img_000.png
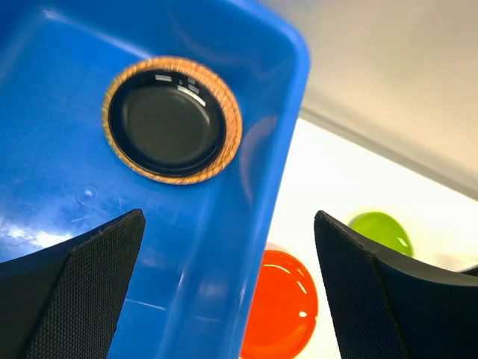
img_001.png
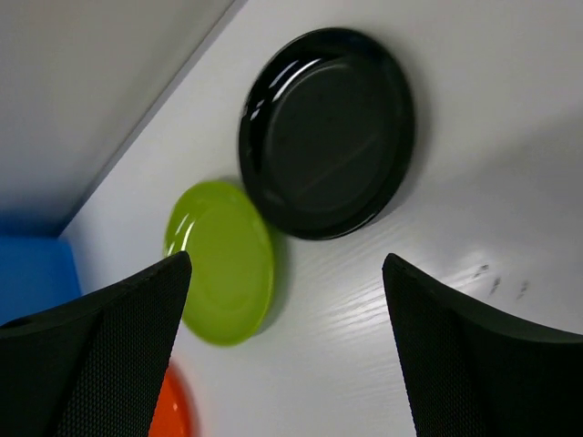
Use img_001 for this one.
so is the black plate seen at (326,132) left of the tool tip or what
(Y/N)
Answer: N
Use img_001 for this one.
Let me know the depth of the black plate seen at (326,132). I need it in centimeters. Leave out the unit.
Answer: 26.5
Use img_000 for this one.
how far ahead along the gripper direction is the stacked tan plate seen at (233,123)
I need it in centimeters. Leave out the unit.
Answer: 24.8
